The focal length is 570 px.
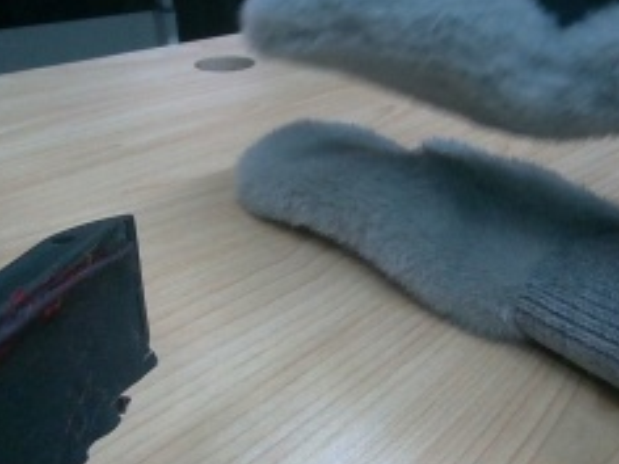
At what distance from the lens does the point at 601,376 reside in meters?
0.162

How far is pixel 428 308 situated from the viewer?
206 millimetres

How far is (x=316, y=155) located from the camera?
25.9 cm

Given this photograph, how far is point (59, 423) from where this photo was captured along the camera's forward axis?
0.230 feet

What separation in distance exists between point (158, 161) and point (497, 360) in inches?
8.45

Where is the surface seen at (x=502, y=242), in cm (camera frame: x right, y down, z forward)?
(7.0, 0.4, 20.0)

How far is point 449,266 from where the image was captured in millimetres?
198

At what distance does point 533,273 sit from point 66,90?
0.370 m

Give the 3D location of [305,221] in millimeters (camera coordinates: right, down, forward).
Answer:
(-1, -5, 245)

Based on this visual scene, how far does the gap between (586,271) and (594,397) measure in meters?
0.039

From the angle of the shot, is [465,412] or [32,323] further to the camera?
[465,412]

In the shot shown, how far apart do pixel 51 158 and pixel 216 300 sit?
16.8cm

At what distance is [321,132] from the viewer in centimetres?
28.0

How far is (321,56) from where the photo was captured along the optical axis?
0.658ft

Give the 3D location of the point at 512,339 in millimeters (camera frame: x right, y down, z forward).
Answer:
(70, 37, 190)

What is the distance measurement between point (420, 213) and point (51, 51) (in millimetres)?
1063

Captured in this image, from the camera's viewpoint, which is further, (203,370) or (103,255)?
(203,370)

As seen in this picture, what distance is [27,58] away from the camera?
108.1cm

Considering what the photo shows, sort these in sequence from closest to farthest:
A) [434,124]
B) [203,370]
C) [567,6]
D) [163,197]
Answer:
1. [567,6]
2. [203,370]
3. [163,197]
4. [434,124]

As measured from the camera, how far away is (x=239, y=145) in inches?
13.26

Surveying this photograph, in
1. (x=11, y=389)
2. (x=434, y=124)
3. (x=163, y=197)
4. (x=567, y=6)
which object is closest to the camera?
(x=11, y=389)

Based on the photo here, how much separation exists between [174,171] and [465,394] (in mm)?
199

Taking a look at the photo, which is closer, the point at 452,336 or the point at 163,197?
the point at 452,336
